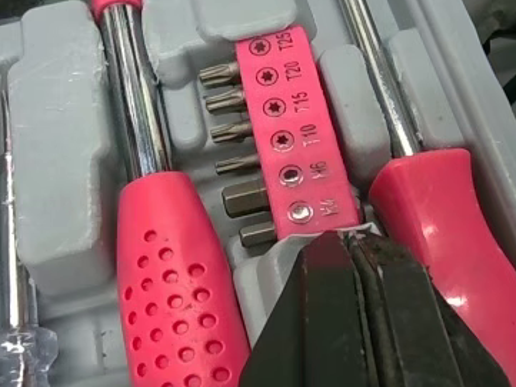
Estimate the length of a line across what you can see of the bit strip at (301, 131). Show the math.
True span ≈ 1.6 cm
Edges: (255, 142), (332, 124)
Span in pixels = √((332 − 255)² + (142 − 124)²) = 79 px
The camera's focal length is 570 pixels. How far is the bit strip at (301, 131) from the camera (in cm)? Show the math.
Distance from the camera = focal length × true span / span in pixels = 570 × 1.6 / 79 = 11.5 cm
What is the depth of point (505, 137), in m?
0.108
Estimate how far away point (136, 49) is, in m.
0.122
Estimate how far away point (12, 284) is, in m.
0.107
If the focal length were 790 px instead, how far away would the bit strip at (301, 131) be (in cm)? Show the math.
Distance from the camera = focal length × true span / span in pixels = 790 × 1.6 / 79 = 16.0 cm
